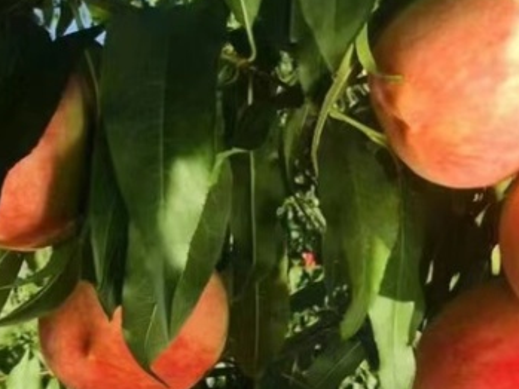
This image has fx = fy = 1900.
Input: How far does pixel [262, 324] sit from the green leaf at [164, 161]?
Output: 16.2 centimeters
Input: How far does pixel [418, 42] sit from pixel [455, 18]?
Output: 1.7 centimeters
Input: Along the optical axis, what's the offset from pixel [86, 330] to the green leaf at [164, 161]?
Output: -11.7 centimeters
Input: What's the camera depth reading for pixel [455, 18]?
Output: 64.3 centimeters
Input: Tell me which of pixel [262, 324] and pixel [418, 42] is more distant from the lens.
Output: Pixel [262, 324]
